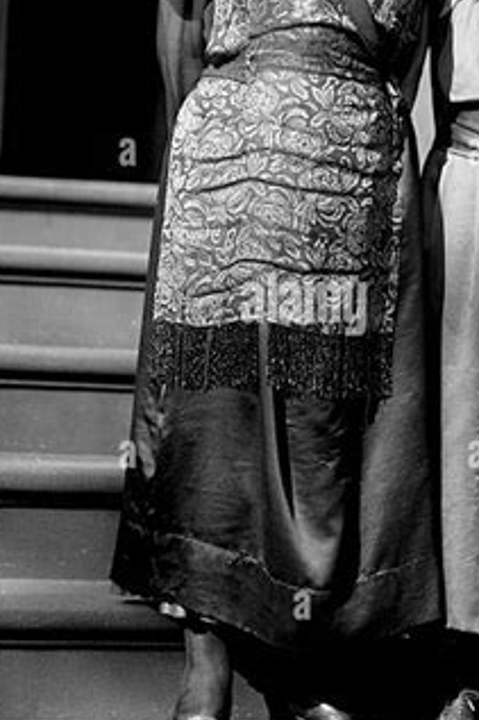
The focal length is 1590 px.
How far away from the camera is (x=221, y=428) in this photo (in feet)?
9.52

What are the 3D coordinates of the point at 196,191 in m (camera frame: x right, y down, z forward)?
(-0.08, -0.31, 2.92)

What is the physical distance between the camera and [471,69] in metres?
2.97

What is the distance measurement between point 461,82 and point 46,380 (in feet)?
3.74

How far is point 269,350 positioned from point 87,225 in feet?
5.23

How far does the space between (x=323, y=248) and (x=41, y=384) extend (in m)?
0.91

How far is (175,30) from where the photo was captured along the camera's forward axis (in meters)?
3.01

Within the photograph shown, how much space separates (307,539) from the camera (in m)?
2.84

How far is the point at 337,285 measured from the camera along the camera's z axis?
2.86 metres

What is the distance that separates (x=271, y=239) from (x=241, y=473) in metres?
0.43

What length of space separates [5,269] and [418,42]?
4.13 ft

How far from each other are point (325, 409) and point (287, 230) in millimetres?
328

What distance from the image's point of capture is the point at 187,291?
2912 millimetres

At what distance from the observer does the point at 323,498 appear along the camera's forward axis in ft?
9.40

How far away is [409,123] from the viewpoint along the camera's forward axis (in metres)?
3.02

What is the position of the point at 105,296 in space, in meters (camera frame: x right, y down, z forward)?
(-0.33, -0.16, 3.92)

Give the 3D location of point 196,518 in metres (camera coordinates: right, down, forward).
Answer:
(-0.08, 0.29, 2.90)

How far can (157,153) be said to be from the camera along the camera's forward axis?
582cm
